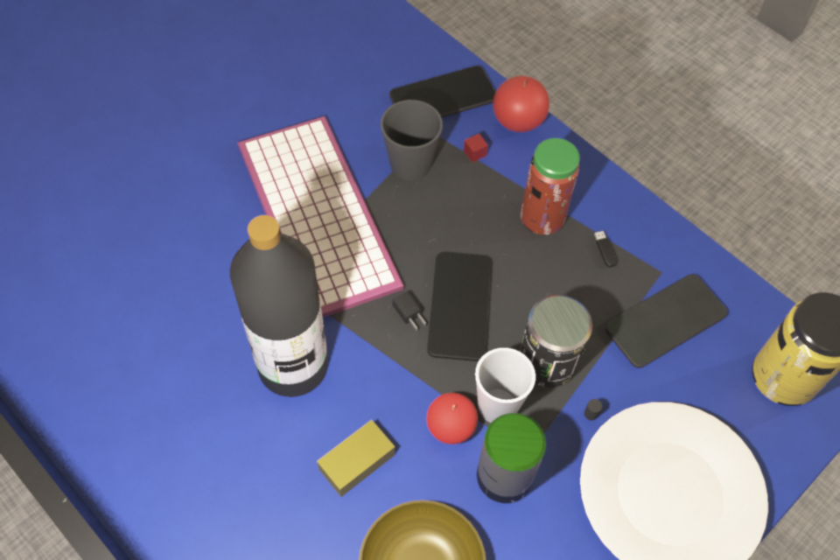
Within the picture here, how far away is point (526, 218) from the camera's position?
1282mm

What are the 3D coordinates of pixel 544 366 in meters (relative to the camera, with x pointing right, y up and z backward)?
(0.147, -0.102, -1.134)

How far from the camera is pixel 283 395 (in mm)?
1169

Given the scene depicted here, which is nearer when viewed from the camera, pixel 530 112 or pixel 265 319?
pixel 265 319

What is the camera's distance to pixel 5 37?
4.772ft

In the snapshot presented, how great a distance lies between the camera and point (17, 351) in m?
1.195

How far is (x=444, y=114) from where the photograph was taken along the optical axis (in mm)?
1390

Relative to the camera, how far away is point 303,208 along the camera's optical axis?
129.0 cm

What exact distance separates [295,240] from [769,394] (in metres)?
0.612

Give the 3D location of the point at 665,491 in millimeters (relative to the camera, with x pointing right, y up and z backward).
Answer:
(287, -247, -1121)

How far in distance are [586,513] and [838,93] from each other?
1681 millimetres

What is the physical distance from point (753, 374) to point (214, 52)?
89.6 cm

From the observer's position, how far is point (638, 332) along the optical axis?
1218 millimetres

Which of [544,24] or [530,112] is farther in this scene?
[544,24]

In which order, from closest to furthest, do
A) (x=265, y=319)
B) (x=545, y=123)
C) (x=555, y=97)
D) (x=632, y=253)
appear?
(x=265, y=319) < (x=632, y=253) < (x=545, y=123) < (x=555, y=97)

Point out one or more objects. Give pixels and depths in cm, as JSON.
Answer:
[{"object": "jar", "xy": [801, 352], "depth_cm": 107.6}, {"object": "cup", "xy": [503, 382], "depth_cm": 116.5}]

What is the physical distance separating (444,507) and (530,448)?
0.129 meters

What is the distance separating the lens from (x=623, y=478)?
3.699 feet
